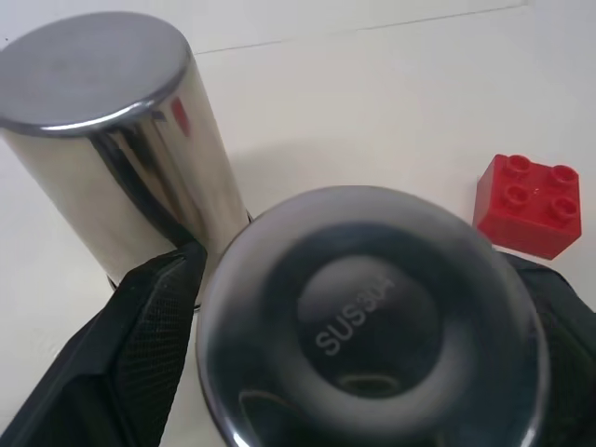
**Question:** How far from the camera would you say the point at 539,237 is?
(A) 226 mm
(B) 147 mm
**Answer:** (B) 147 mm

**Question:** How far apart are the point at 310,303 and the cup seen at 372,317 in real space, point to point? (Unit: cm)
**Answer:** 1.0 cm

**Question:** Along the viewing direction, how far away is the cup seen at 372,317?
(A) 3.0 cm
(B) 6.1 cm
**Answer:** (B) 6.1 cm

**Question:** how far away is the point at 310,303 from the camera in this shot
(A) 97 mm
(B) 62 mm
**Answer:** (B) 62 mm

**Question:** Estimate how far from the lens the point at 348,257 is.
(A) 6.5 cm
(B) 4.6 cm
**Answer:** (A) 6.5 cm

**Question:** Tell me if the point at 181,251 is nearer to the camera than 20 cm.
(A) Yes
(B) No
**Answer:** (A) Yes

